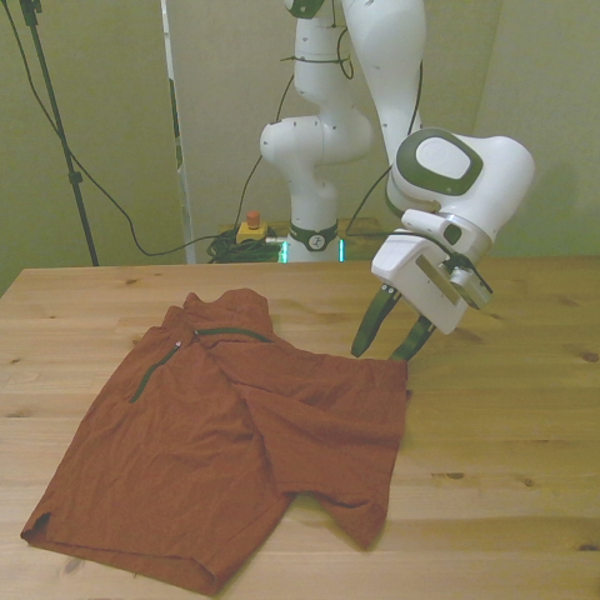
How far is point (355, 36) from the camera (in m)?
0.71
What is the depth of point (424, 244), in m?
0.60
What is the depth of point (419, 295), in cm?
64.0
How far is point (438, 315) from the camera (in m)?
0.68
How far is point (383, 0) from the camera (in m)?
0.67
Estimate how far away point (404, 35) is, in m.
0.68
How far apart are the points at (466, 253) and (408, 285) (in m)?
0.09
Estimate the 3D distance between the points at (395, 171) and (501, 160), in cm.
13.0
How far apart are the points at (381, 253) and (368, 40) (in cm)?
32.0
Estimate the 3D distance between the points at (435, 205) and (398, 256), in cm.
13.6
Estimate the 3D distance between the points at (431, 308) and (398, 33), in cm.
38.5
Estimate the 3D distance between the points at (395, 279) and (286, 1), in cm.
53.1
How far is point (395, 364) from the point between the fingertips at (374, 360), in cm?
4.3
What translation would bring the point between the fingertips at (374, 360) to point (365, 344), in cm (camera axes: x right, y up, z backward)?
-2.2, 2.6, 3.8
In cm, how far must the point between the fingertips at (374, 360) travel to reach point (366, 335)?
5.5
